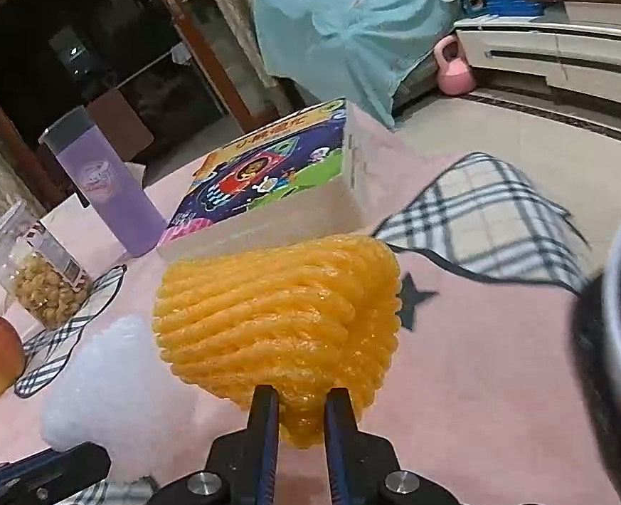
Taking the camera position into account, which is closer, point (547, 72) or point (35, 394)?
point (35, 394)

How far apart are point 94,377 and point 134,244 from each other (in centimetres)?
36.7

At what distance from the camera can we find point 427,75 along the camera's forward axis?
1.74m

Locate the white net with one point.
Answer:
(115, 387)

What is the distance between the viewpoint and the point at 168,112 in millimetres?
3659

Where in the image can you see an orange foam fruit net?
[280,325]

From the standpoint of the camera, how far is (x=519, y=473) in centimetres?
13.5

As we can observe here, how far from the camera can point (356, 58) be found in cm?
164.0

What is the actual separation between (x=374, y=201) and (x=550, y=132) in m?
1.20

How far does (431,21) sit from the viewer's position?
1589 millimetres

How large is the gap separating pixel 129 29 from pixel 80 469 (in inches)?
142.59

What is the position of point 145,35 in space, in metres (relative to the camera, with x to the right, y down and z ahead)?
(-1.322, -1.793, 3.088)

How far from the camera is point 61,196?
8.337ft

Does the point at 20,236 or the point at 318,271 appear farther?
the point at 20,236

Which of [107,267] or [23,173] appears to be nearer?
[107,267]

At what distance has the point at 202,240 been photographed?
357 mm

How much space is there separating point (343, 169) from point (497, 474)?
23.7 centimetres

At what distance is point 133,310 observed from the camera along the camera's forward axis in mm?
396

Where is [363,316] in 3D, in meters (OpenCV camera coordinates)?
(0.016, 0.019, 0.130)
